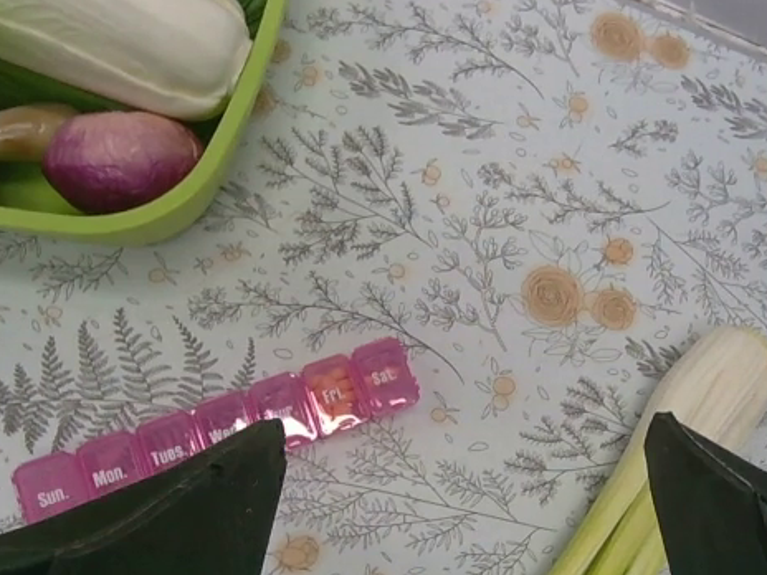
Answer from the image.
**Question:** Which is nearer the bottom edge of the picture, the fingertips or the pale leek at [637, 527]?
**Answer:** The pale leek at [637, 527] is nearer the bottom of the picture than the fingertips.

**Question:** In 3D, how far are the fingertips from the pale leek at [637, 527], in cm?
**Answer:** It measures 23.2 centimeters.

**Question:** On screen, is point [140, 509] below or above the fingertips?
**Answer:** Point [140, 509] appears below the fingertips in the 2D image.

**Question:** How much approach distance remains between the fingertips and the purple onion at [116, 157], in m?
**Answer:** Something like 0.178 meters.

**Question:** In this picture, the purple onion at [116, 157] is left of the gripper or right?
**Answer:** My answer: left.

